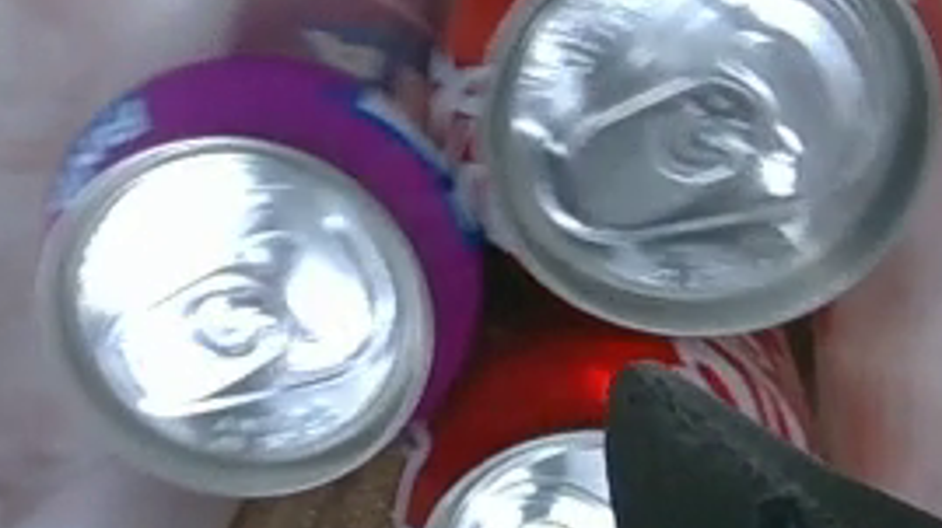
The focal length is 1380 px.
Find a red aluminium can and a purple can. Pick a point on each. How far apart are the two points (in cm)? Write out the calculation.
Red aluminium can: at (506, 526), depth ≈ 19.5 cm
Purple can: at (264, 267), depth ≈ 18.4 cm
Difference across the image ≈ 5.0 cm
Depth difference = 19.5 - 18.4 = 1.1 cm
Distance = sqrt(difference across the image^2 + depth difference^2) = sqrt(5.0^2 + 1.1^2) = 5.1 cm
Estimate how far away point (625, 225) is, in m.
0.172
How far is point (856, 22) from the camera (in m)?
0.158
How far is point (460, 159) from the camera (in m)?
0.181
